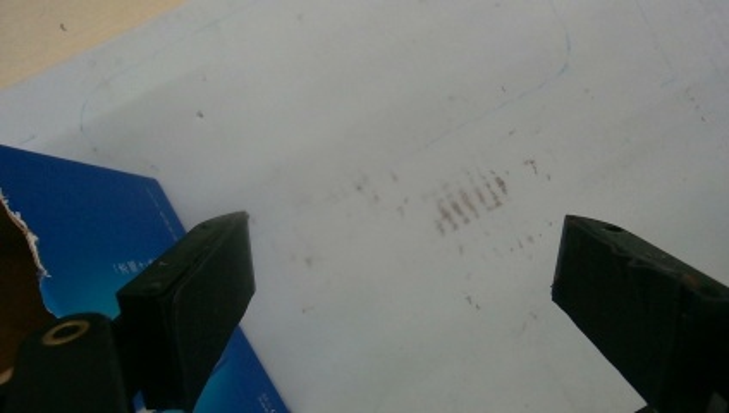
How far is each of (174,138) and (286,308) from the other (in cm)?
17.4

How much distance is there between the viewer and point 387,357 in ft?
1.061

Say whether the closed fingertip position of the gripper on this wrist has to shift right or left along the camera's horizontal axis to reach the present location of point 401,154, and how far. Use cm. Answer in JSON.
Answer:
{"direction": "right", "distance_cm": 2.2}

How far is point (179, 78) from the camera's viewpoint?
318mm

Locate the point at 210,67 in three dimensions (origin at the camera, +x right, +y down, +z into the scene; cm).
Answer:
(-13.3, -11.9, 31.9)

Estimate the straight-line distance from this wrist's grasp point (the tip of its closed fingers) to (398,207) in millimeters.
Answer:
212

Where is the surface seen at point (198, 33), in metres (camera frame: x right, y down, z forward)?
(-0.143, -0.149, 0.319)

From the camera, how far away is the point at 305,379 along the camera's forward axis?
0.320 meters

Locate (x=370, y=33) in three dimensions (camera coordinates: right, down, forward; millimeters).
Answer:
(5, -152, 325)

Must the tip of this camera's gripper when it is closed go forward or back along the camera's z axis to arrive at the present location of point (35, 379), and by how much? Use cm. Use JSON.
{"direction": "back", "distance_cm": 6.3}

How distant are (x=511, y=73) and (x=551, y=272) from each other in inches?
7.13

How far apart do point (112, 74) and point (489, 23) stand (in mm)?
330

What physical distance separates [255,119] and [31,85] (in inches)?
7.44

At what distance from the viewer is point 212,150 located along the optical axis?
31.8 centimetres

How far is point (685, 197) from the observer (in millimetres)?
337

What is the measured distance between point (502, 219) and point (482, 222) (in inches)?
0.74

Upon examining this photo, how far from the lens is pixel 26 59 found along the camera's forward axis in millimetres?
327

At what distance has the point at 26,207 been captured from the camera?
16.6 cm

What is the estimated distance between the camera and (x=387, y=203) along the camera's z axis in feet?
1.064

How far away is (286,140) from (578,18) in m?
0.284

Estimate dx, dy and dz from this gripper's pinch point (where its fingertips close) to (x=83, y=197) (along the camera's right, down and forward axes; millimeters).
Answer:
(-168, -13, 95)

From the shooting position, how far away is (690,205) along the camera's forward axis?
338 millimetres
